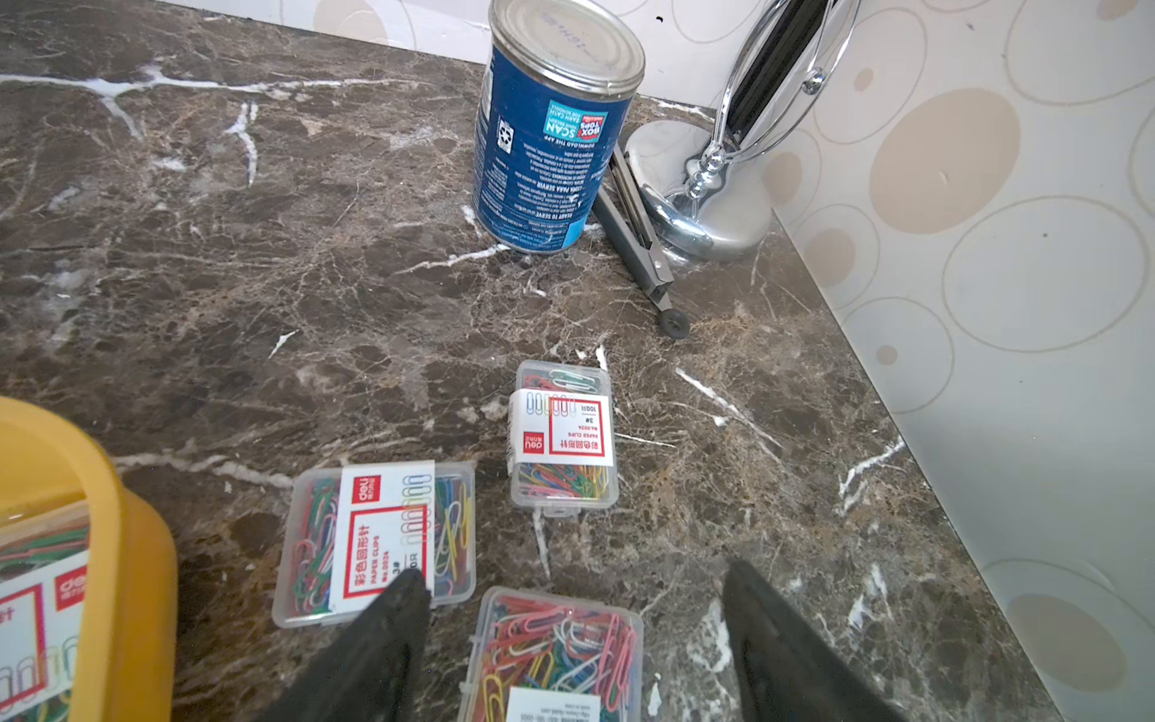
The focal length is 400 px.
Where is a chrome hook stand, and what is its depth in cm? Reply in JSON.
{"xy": [695, 169], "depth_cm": 35.3}
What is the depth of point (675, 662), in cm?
19.2
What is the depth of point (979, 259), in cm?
32.4
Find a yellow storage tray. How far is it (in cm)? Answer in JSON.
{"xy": [118, 665], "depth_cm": 10.0}
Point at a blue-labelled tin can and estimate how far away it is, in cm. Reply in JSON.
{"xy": [567, 64], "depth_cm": 19.6}
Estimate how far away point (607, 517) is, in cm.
21.4
